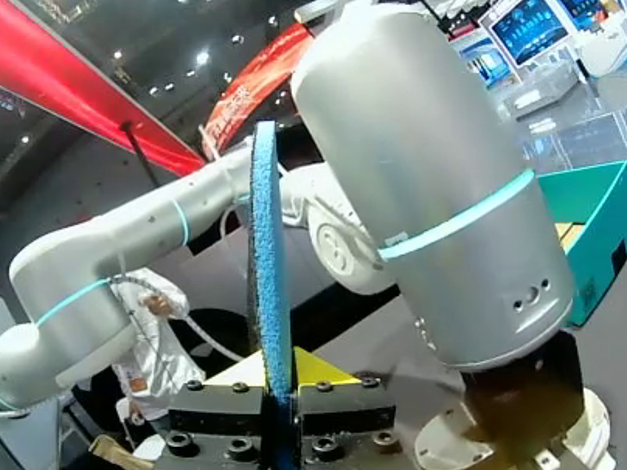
Prompt: Please tell me whether the spot at 78,304 or the spot at 207,293 is farther from the camera. Reply in plain English.
Response: Probably the spot at 207,293.

Prompt: From the viewpoint of this shot, is the spot at 190,137 under 4 m away?
Response: No

Prompt: Identify the one closer to the camera: the spot at 526,141 or the spot at 173,154. Reply in plain English.
Response: The spot at 526,141 is closest.

Prompt: Which of the spot at 75,24 or the spot at 413,354 is the shorter distance from the camera? Reply in plain English.
Response: Closer: the spot at 413,354

Prompt: So how far is the spot at 78,304 from the spot at 173,154? No need to be exact. Reply in plain English.
Response: Estimated: 6.7 m.

Prompt: How far from the spot at 526,141 is the spot at 190,137? No need to be exact. Reply in plain English.
Response: Roughly 6.9 m in a straight line.

